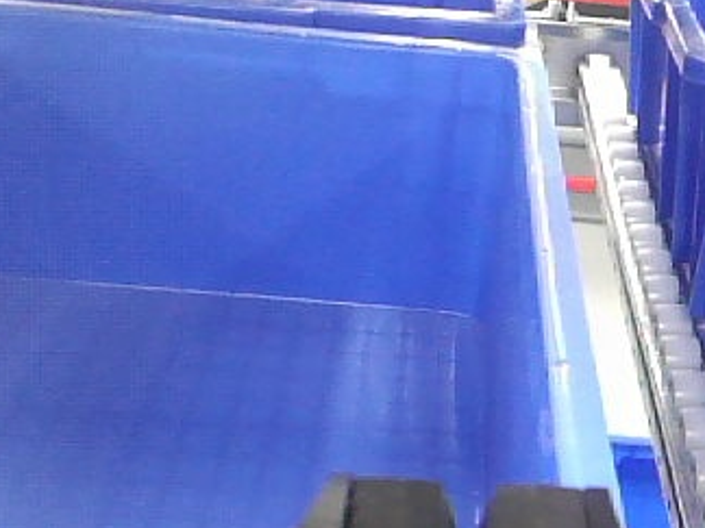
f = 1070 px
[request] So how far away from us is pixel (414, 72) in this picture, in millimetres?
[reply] 551
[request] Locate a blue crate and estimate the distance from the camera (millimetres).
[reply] (157, 433), 521 millimeters
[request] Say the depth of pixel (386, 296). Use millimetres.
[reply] 616
